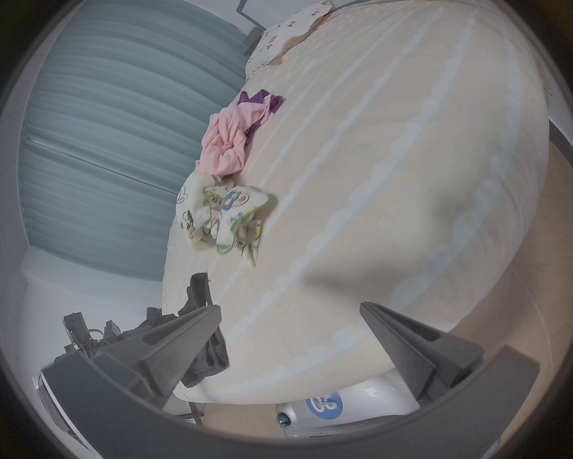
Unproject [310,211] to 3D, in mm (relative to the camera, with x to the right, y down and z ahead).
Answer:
(25, -19, 156)

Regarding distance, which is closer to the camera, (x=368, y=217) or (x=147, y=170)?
(x=368, y=217)

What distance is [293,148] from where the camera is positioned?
0.21 meters

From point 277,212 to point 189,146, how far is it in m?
1.57

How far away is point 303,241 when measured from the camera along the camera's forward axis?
0.15m

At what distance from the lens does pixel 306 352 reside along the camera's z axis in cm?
11.7

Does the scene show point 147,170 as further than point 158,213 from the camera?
No

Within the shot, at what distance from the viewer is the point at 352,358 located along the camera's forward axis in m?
0.09

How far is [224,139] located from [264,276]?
319 mm

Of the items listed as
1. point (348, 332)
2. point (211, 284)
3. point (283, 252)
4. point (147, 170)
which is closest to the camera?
point (348, 332)

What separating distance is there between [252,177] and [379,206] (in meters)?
0.23

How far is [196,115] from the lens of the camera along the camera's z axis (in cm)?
107.3

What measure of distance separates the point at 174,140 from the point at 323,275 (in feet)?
5.55

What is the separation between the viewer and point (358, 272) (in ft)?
0.35

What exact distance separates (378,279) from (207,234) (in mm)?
257

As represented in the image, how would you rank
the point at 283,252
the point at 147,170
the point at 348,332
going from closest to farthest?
the point at 348,332 < the point at 283,252 < the point at 147,170

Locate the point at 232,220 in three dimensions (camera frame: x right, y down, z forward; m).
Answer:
(-0.065, -0.012, 0.184)

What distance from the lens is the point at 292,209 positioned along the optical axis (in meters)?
0.18

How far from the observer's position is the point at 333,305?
0.11 m

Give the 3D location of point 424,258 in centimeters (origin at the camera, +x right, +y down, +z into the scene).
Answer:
(8.7, 1.8, 7.6)

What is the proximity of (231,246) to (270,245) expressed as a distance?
49mm

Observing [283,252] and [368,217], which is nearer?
[368,217]

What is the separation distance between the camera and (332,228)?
13.2 cm
